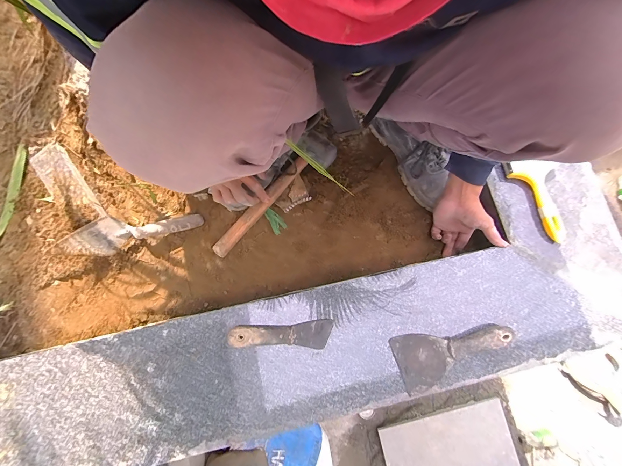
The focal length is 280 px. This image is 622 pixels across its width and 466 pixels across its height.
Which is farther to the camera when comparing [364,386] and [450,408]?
[450,408]

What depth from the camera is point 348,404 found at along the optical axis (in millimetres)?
457

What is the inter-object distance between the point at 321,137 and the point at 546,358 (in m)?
0.582

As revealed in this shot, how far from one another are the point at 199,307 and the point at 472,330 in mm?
518

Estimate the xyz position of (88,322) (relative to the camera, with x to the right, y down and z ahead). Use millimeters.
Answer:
(-454, 183, 563)

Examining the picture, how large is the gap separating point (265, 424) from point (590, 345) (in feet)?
1.886

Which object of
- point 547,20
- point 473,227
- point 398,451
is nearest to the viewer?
point 547,20

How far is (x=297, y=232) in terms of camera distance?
596 mm

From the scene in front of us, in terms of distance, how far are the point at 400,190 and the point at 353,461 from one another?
147.5 cm

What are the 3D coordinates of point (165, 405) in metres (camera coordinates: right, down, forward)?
(-0.239, 0.283, 0.452)

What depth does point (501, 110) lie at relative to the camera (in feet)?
0.755

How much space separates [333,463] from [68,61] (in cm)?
179.7

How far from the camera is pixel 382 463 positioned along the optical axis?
4.342 ft

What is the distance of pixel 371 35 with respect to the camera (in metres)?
0.191

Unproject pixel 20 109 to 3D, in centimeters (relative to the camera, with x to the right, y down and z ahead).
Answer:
(-68.6, -29.3, 65.2)

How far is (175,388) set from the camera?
1.497 ft

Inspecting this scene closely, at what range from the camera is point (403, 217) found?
1.933ft

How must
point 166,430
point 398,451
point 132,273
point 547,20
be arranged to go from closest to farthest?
point 547,20 < point 166,430 < point 132,273 < point 398,451

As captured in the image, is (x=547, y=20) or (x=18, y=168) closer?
(x=547, y=20)

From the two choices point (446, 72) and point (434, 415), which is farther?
point (434, 415)

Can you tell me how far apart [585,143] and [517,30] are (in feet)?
0.330

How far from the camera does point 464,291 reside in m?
0.497

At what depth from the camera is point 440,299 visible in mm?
491
